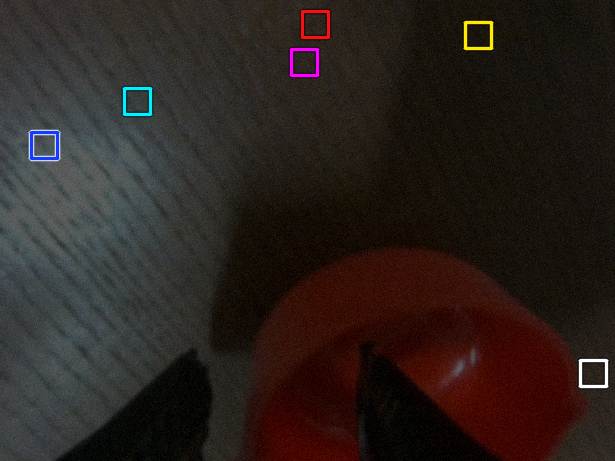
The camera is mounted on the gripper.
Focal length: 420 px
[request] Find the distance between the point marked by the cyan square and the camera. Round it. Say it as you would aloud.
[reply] Three inches
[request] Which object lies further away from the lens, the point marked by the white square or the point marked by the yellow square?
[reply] The point marked by the white square
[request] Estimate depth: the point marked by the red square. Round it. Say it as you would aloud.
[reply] Three inches
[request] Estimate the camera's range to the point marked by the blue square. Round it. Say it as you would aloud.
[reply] Three inches
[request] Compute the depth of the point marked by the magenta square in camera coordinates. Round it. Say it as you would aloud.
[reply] Three inches
